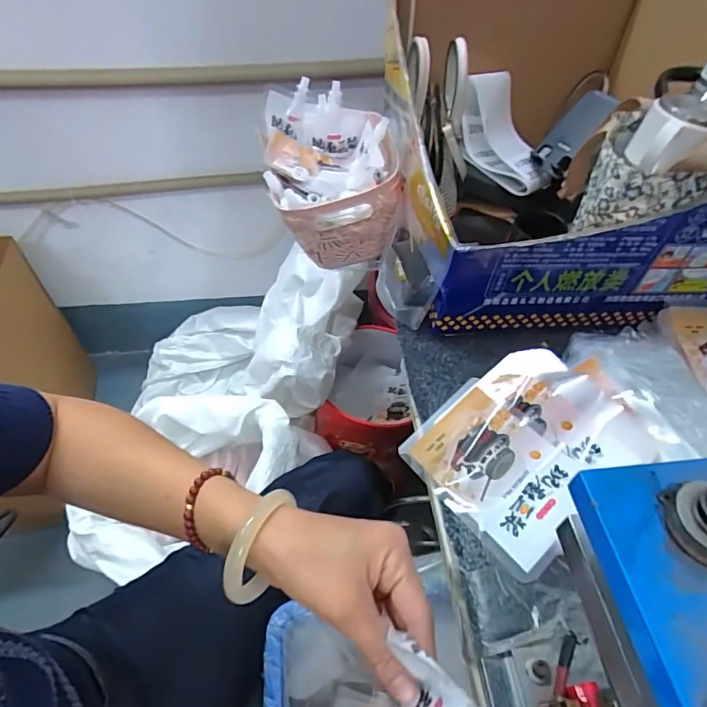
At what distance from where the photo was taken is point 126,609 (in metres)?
0.505

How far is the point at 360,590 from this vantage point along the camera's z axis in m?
0.276

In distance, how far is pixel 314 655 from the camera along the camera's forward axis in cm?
49.8

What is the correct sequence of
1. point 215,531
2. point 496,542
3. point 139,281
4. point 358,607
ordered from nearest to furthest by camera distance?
point 358,607 → point 215,531 → point 496,542 → point 139,281

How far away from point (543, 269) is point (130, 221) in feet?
3.022

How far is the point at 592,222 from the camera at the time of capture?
0.489m

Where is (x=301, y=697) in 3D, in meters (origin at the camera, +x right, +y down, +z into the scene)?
(-0.055, 0.363, 0.507)

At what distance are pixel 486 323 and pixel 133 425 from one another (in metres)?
0.374

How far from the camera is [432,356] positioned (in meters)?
0.542

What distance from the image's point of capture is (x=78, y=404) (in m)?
0.375

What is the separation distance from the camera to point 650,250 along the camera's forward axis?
48.2 cm

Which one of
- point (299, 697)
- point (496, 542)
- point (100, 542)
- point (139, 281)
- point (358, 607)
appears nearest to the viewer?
point (358, 607)

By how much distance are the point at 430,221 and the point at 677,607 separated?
401mm

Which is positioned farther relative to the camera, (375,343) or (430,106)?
(375,343)

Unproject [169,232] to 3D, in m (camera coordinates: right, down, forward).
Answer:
(-0.419, -0.276, 1.096)

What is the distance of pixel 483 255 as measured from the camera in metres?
0.469

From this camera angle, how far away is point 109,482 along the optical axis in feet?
1.126

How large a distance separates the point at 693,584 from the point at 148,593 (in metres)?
0.519

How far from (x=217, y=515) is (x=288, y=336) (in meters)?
0.562

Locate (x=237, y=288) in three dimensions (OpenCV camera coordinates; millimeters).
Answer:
(-297, -165, 1232)

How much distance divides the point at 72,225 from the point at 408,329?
86.8 centimetres

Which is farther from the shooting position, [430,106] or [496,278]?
[430,106]

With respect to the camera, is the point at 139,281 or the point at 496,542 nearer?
the point at 496,542
